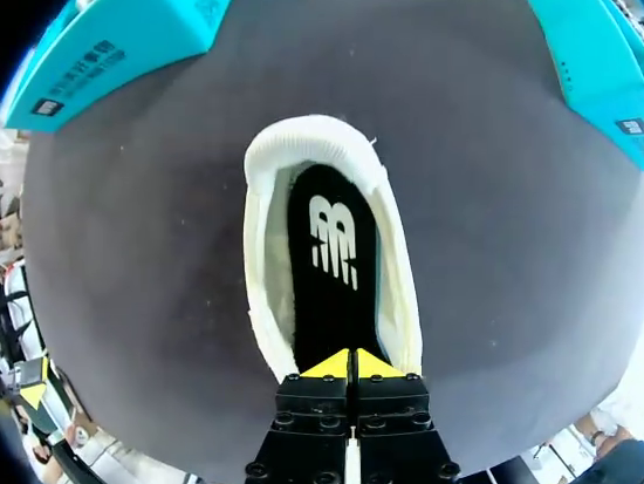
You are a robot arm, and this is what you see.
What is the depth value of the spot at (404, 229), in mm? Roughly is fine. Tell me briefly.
The spot at (404, 229) sits about 189 millimetres away.
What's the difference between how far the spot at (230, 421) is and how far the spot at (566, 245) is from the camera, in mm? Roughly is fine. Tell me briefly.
49 millimetres more distance.
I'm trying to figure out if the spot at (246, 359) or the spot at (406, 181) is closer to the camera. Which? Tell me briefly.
It's the spot at (406, 181).
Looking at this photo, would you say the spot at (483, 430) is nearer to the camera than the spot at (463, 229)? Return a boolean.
False
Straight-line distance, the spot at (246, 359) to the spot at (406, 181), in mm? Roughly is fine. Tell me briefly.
Close to 216 millimetres.
